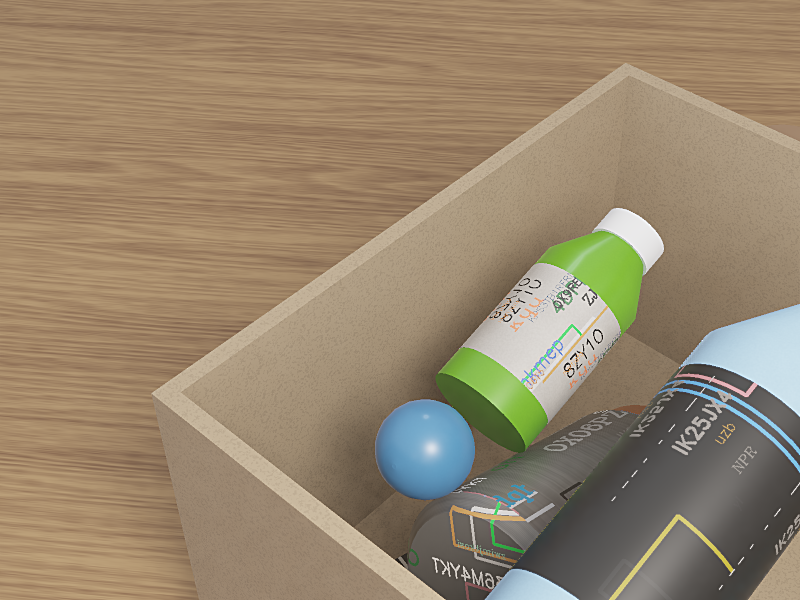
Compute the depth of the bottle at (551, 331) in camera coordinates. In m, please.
0.526 m.
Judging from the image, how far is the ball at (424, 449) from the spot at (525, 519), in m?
0.046 m.
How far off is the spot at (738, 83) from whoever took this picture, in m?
0.916 m.
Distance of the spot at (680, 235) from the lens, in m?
0.659 m.
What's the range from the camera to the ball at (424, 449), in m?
0.487 m.
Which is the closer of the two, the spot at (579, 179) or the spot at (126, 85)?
The spot at (579, 179).
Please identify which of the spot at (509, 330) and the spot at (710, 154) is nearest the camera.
The spot at (509, 330).
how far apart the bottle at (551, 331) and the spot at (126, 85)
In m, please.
0.512 m.
